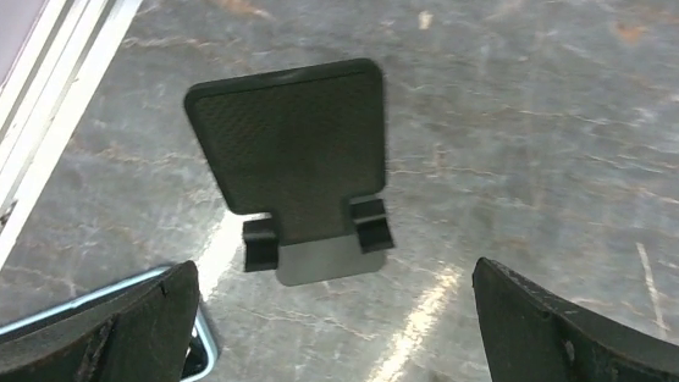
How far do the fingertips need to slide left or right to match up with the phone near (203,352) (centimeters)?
8.6 cm to the left
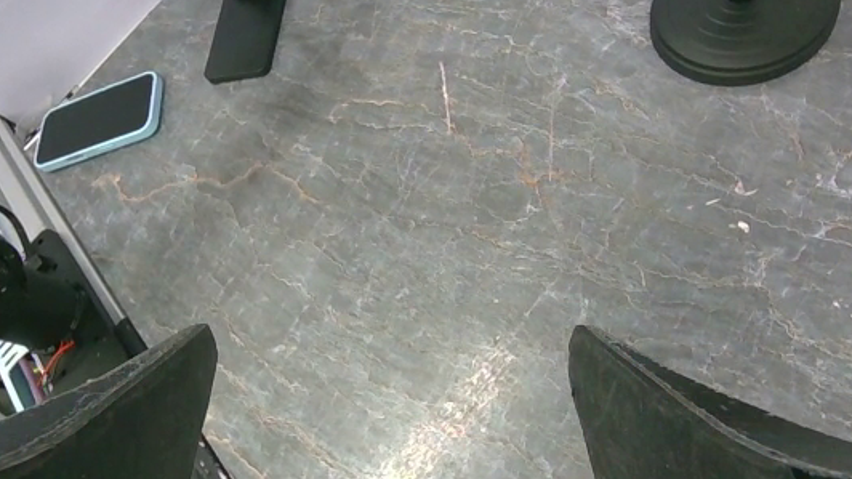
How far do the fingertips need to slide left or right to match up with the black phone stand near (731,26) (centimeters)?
22.0 cm to the right
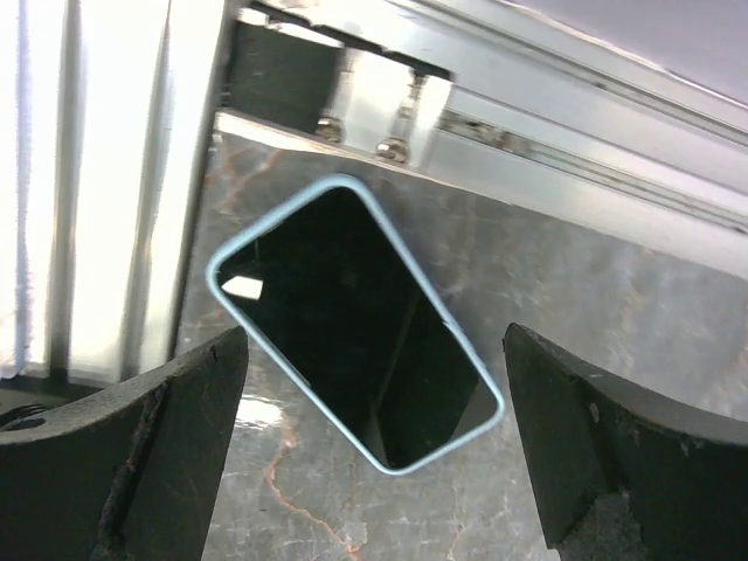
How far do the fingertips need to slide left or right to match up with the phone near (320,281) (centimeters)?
2.3 cm to the left
